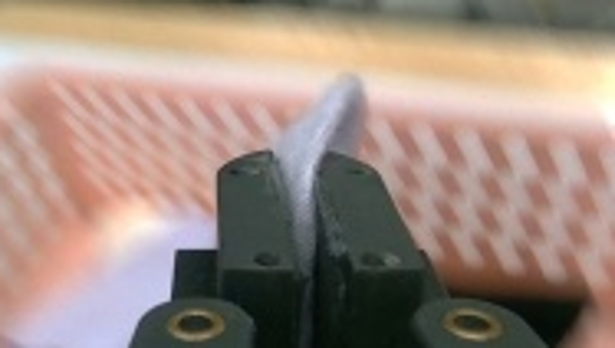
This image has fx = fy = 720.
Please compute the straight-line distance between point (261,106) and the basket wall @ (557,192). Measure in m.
0.11 m
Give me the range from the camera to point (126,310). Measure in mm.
242 mm
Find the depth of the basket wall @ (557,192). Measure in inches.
10 in
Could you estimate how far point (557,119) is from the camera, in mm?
235 mm
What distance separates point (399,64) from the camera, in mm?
421 mm
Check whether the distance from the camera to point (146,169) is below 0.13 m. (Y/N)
N
